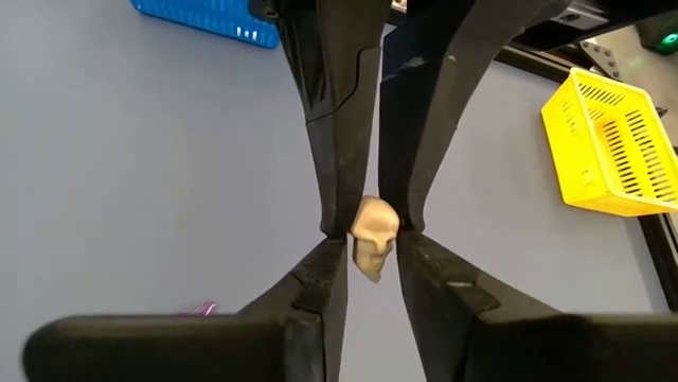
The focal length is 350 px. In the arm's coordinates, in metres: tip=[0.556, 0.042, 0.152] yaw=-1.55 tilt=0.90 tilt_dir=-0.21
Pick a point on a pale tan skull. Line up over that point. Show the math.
Pale tan skull: at (373, 236)
Where the gripper would land: (372, 249)
Error right in the picture ≈ -0.004 m
Error up in the picture ≈ 0.000 m
Picture right, in the arm's axes = (cos(yaw), sin(yaw)) = (cos(-1.55), sin(-1.55)) = (0.021, -1.000)
Picture up, in the arm's axes = (-sin(yaw), cos(yaw)) = (1.000, 0.021)
Move = error right * picture right + error up * picture up = -0.004 * (0.021, -1.000) + 0.000 * (1.000, 0.021) = (0.000, 0.004) m
New position = tip + move = (0.556, 0.042) + (0.000, 0.004) = (0.556, 0.046) m
Distance to move = sqrt(0.000^2 + 0.004^2) = 0.004 m
Lined up before moving (within 0.02 m)? 0.004 < 0.02, so yes
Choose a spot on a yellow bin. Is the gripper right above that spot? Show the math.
Yellow bin: at (620, 139)
Where the gripper would land: (372, 249)
Error right in the picture ≈ 0.372 m
Error up in the picture ≈ 0.215 m
Picture right, in the arm's axes = (cos(yaw), sin(yaw)) = (cos(-1.55), sin(-1.55)) = (0.021, -1.000)
Picture up, in the arm's axes = (-sin(yaw), cos(yaw)) = (1.000, 0.021)
Move = error right * picture right + error up * picture up = 0.372 * (0.021, -1.000) + 0.215 * (1.000, 0.021) = (0.223, -0.367) m
New position = tip + move = (0.556, 0.042) + (0.223, -0.367) = (0.779, -0.325) m
Distance to move = sqrt(0.223^2 + (-0.367)^2) = 0.429 m
Lined up (within 0.02 m)? 0.429 >= 0.02, so no
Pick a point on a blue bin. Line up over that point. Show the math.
Blue bin: at (213, 20)
Where the gripper would land: (372, 249)
Error right in the picture ≈ -0.094 m
Error up in the picture ≈ 0.240 m
Picture right, in the arm's axes = (cos(yaw), sin(yaw)) = (cos(-1.55), sin(-1.55)) = (0.021, -1.000)
Picture up, in the arm's axes = (-sin(yaw), cos(yaw)) = (1.000, 0.021)
Move = error right * picture right + error up * picture up = -0.094 * (0.021, -1.000) + 0.240 * (1.000, 0.021) = (0.238, 0.099) m
New position = tip + move = (0.556, 0.042) + (0.238, 0.099) = (0.794, 0.141) m
Distance to move = sqrt(0.238^2 + 0.099^2) = 0.258 m
Lined up before moving (within 0.02 m)? 0.258 >= 0.02, so no
